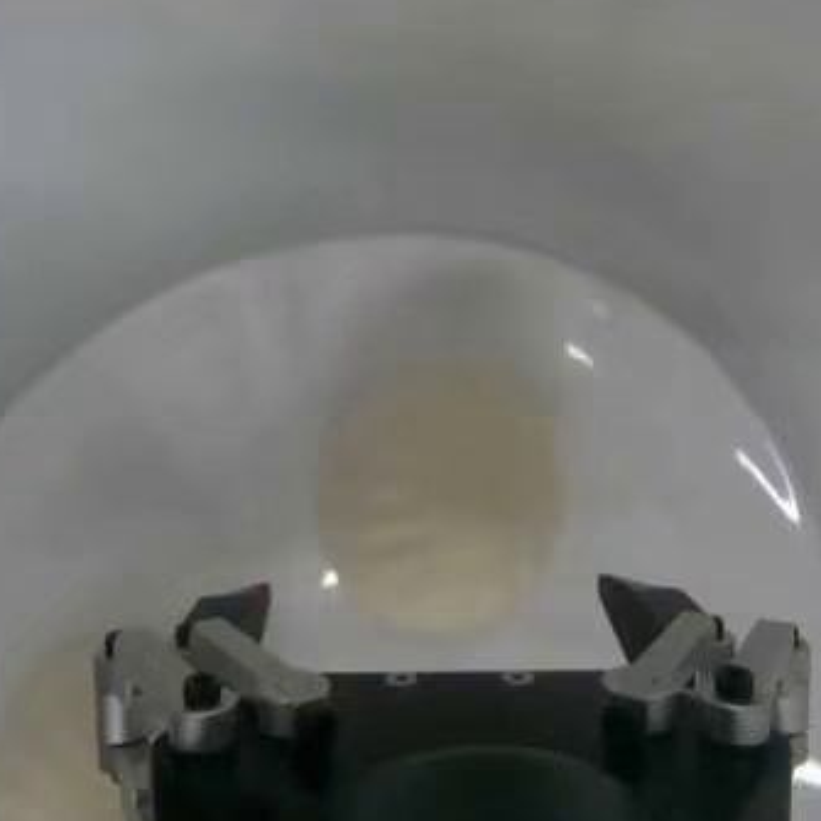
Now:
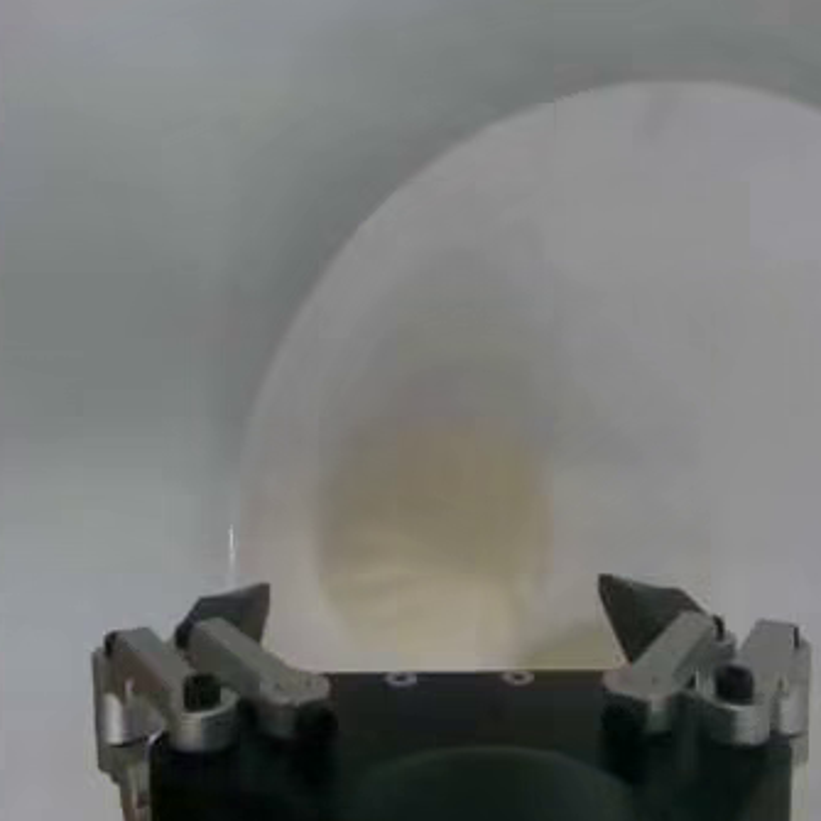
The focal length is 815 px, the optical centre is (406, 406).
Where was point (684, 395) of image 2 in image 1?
[423, 579]
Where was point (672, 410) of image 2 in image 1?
[410, 597]
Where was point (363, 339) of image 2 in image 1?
[24, 554]
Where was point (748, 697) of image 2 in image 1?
on the gripper
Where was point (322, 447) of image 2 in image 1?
out of view
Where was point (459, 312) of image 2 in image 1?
[141, 512]
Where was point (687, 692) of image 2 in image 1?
on the gripper
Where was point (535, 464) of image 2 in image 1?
hidden
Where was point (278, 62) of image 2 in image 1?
out of view
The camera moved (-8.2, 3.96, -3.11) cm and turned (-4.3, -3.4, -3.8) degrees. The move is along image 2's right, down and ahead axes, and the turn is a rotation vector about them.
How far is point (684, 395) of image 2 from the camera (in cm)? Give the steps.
Match in image 1: (423, 579)
Lens distortion: small
Without the rotation = (423, 579) rotated by (4.3, 3.4, 3.8) degrees = (462, 519)
Disparity in x = 462 - 684 = -222 px
Pixels from centre = 462 - 406 = 56 px
Depth = (focal length * move right - pixels from centre * move ahead) / disparity = (815 * (-8.2) - 56 * (-3.11)) / (-222) = (-6683 - (-174.16)) / (-222) = -6508.84 / (-222) = 29.3 cm
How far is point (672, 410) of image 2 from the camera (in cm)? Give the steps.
Match in image 1: (410, 597)
Lens distortion: small
Without the rotation = (410, 597) rotated by (4.3, 3.4, 3.8) degrees = (448, 535)
Disparity in x = 448 - 672 = -224 px
Pixels from centre = 448 - 406 = 42 px
Depth = (focal length * move right - pixels from centre * move ahead) / disparity = (815 * (-8.2) - 42 * (-3.11)) / (-224) = (-6683 - (-130.62)) / (-224) = -6552.38 / (-224) = 29.3 cm
